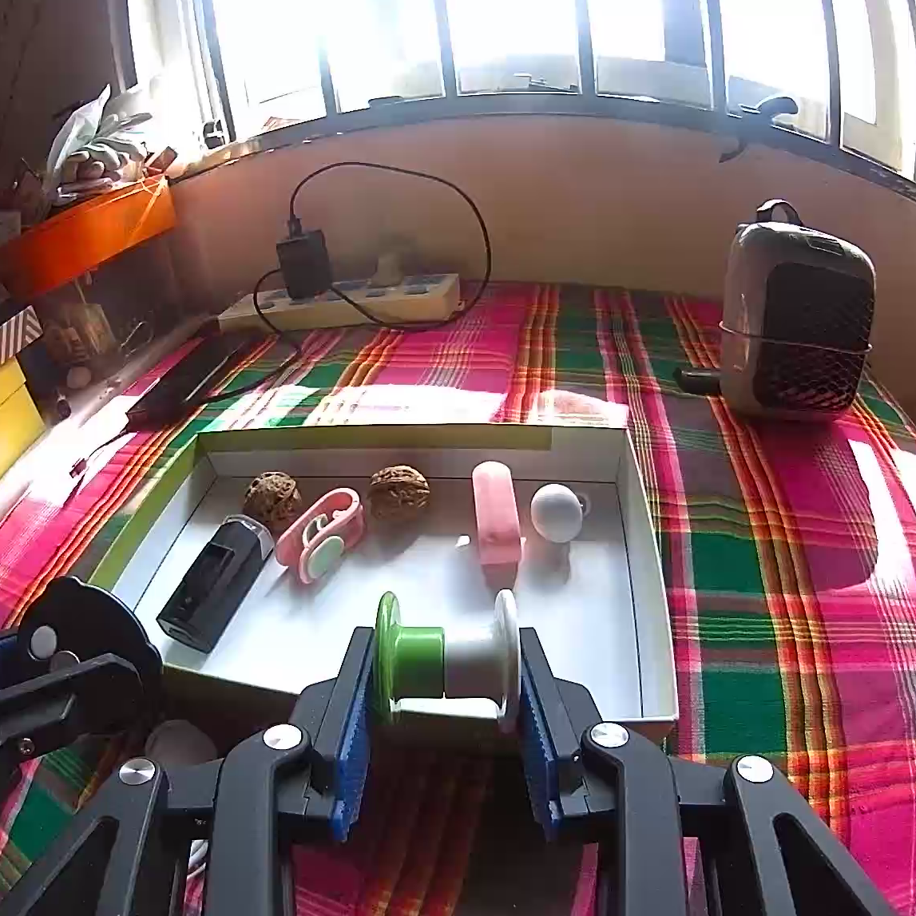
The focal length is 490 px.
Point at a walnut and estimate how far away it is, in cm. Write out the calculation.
Location: (400, 490)
Opposite edges: (368, 493), (429, 493)
Span in the image = 429 - 368 = 61 px
Physical span ≈ 2.8 cm
Distance from the camera = focal length * physical span / span in the image = 490 * 2.8 / 61 = 22.5 cm
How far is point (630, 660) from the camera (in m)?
0.175
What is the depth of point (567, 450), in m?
0.236
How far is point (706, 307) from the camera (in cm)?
42.9
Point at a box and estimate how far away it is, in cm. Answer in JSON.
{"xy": [595, 605], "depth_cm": 19.5}
